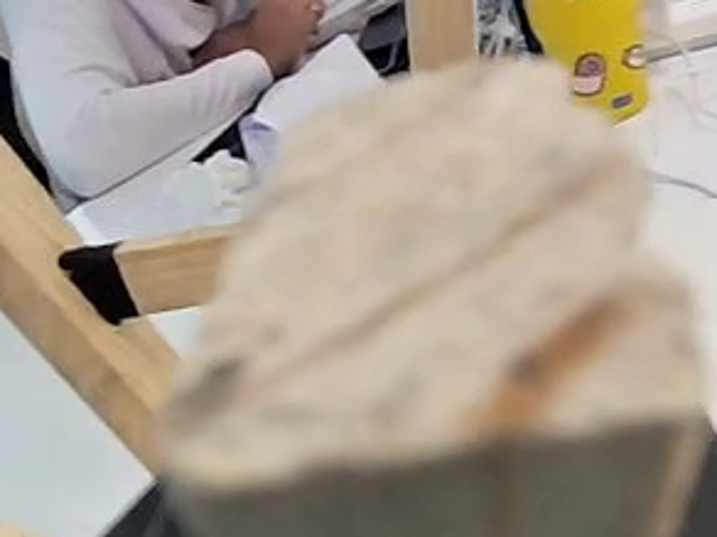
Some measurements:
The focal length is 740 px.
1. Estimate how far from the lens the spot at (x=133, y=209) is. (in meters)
About 0.832 meters from the camera.
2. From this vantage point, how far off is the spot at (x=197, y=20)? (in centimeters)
115.7 centimeters.
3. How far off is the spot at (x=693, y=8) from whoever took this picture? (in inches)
Around 23.7 inches.
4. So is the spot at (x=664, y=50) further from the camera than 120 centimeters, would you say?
No.
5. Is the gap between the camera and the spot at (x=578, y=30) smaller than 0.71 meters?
Yes.
